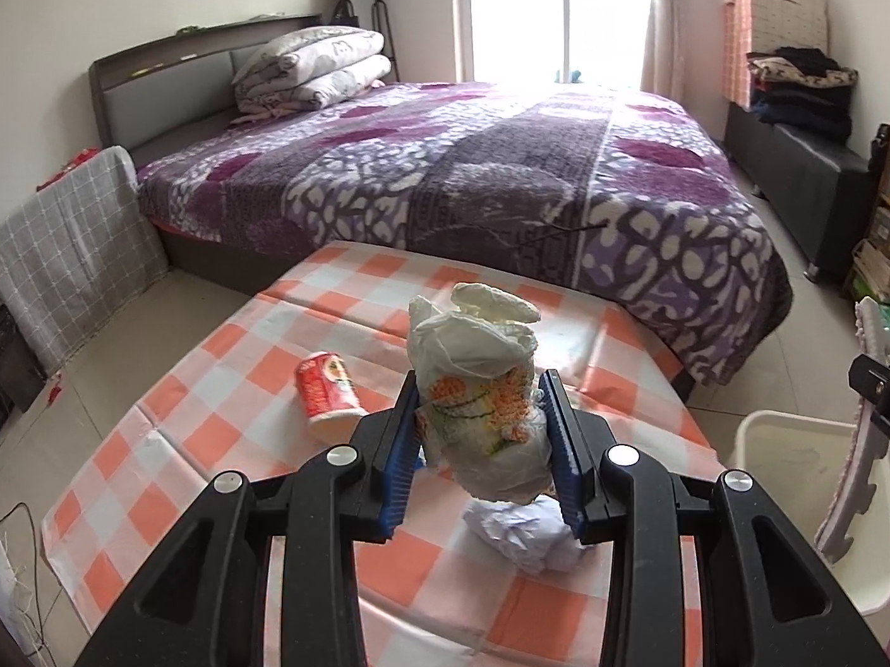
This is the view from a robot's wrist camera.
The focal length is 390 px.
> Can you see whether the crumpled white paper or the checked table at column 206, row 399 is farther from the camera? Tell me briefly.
It would be the checked table.
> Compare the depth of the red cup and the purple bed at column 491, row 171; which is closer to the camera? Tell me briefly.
The red cup is closest.
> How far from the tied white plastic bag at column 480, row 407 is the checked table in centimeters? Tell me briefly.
Best guess: 40.8cm.
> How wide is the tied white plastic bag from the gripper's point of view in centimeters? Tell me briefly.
The tied white plastic bag: about 3.0cm.
